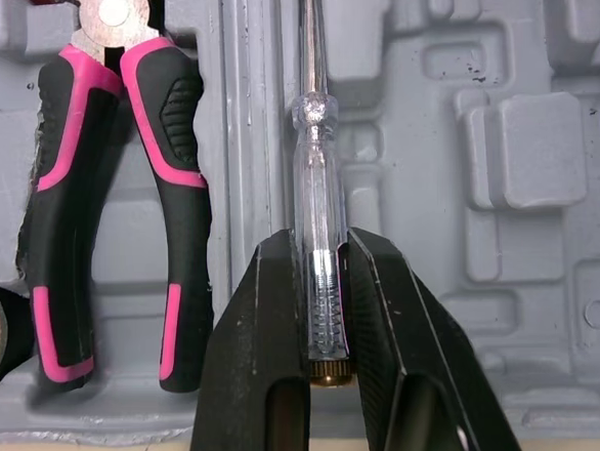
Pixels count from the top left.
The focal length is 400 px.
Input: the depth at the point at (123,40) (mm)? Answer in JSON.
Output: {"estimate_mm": 115}
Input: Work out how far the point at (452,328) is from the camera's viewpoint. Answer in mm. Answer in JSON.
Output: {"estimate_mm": 64}
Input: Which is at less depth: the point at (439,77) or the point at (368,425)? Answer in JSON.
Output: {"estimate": "point at (368,425)"}
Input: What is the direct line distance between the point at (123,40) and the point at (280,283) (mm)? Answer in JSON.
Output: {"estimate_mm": 92}
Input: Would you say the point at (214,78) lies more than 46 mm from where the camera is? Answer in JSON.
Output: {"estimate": true}
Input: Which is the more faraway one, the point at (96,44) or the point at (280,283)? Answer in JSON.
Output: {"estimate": "point at (96,44)"}
